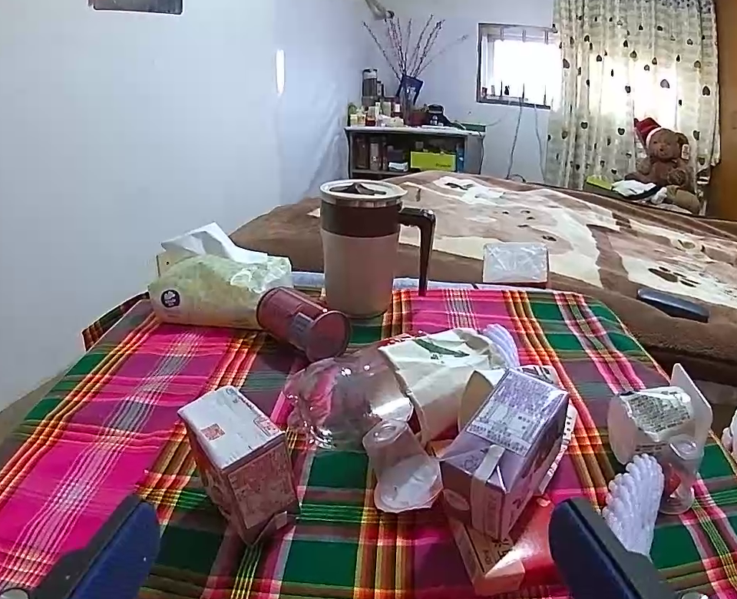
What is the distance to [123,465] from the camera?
27.4cm

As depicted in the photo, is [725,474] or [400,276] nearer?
[725,474]

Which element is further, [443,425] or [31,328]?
[31,328]

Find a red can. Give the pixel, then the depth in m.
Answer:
(302, 320), 0.398 m

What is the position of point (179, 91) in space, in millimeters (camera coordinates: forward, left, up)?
(1466, 649, 758)

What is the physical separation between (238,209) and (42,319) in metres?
0.95

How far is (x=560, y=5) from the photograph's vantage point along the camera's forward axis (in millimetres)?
2219

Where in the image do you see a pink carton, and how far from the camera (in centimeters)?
[242,463], 19.7 centimeters

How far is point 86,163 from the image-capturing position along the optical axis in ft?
3.90

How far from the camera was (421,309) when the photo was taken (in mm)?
517

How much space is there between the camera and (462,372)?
0.954 ft

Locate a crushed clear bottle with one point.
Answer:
(334,395)

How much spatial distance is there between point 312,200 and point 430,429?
0.94m

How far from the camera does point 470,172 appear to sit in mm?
2611

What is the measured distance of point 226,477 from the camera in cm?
19.3

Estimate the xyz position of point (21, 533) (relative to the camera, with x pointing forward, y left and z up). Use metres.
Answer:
(0.205, 0.214, -0.134)

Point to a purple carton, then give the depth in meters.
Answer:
(513, 451), 0.197 meters

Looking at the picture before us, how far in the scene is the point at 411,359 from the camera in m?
0.29

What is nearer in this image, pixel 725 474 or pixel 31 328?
pixel 725 474

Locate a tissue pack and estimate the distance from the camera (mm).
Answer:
[211,288], 461 mm

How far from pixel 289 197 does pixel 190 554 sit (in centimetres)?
211.4

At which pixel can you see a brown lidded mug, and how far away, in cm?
[362,249], 47.4 cm

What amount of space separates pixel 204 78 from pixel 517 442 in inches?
69.42
